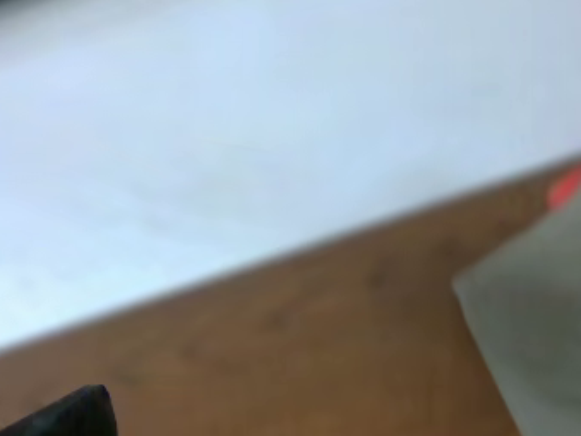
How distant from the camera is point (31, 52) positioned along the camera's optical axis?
1.763 feet

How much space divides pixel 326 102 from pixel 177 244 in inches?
10.15

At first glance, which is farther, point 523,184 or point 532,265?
point 523,184

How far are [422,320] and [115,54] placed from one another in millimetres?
405

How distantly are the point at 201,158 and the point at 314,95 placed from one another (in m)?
0.140

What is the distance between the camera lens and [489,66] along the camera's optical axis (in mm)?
568

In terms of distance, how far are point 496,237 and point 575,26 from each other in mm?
249

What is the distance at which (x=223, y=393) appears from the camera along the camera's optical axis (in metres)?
0.639

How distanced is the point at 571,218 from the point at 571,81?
0.518ft

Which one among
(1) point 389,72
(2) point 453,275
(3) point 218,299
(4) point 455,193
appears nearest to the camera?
(1) point 389,72

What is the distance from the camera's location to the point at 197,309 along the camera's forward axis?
745mm

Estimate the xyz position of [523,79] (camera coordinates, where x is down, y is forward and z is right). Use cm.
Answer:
(-15.3, 58.2, 25.7)

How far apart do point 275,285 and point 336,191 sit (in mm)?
150

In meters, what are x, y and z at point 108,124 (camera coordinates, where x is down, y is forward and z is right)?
(-0.092, 0.585, -0.175)

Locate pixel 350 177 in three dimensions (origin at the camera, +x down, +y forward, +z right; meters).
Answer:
(-0.047, 0.652, 0.072)

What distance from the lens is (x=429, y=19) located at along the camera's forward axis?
53.1 centimetres

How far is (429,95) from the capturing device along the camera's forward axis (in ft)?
1.925

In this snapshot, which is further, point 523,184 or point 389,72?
point 523,184

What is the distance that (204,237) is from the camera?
69.5 cm

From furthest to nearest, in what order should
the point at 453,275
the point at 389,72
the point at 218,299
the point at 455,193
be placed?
1. the point at 218,299
2. the point at 455,193
3. the point at 453,275
4. the point at 389,72

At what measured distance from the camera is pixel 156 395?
0.675m

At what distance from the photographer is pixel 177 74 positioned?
55.4 cm

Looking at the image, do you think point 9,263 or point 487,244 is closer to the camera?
point 487,244
